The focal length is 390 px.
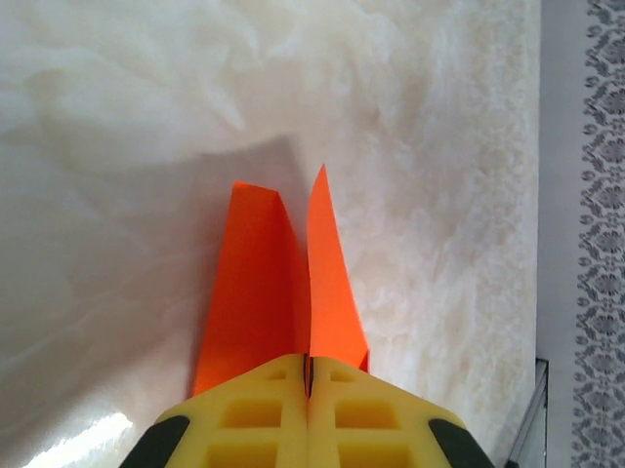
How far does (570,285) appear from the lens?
0.543m

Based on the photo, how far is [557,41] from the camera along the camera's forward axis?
497 millimetres

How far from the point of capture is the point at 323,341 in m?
0.152

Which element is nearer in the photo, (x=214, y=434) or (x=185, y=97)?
(x=214, y=434)

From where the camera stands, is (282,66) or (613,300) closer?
(282,66)

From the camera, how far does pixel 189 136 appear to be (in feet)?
0.356

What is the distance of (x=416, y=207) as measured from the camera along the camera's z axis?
0.218 metres

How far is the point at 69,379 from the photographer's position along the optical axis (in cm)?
8.8

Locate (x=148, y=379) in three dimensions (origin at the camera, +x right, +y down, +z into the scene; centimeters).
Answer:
(-4.2, 3.9, 10.3)

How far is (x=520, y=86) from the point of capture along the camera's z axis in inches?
14.98

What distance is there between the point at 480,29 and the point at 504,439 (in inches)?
15.86

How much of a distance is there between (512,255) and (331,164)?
312 millimetres

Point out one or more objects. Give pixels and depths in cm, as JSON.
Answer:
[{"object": "paper", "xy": [254, 283], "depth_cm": 12.4}]

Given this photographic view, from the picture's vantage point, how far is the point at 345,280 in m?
0.161

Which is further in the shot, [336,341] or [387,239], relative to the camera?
[387,239]

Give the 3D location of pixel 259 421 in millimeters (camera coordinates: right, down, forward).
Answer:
(-9, 35, 73)

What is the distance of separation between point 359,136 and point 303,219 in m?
0.053
